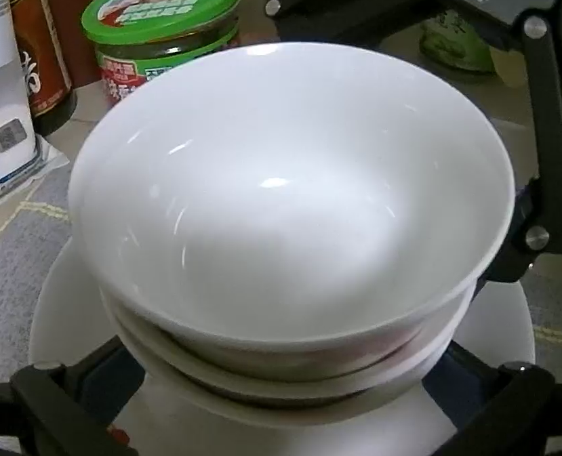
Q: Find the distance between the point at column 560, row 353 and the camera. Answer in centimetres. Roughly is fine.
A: ~20cm
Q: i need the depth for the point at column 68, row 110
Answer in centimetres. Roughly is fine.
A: ~33cm
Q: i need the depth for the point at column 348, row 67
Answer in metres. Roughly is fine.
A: ~0.15m
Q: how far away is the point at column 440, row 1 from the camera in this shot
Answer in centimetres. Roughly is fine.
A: ~15cm
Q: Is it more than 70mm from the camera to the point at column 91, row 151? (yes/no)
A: yes
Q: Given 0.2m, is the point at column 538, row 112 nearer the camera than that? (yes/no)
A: yes
